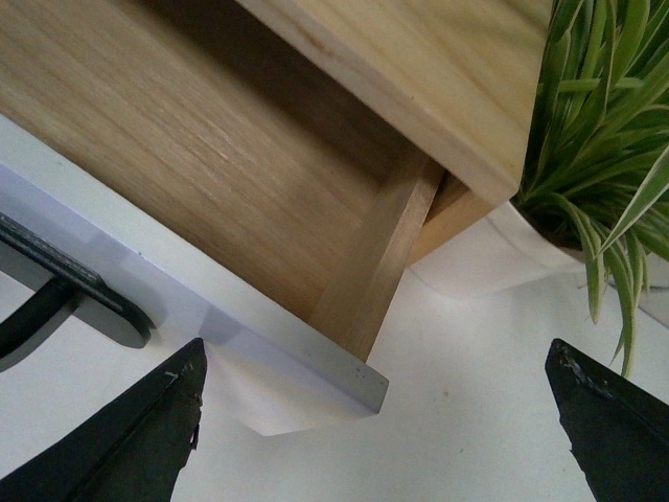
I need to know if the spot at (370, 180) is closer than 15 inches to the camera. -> Yep.
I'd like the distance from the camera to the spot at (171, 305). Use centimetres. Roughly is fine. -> 10 centimetres.
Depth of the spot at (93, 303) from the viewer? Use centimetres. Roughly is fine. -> 10 centimetres.
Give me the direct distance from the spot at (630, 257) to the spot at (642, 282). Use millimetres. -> 18 millimetres.
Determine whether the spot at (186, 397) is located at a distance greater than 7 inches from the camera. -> Nope.
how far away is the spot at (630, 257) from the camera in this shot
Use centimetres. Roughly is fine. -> 25 centimetres.
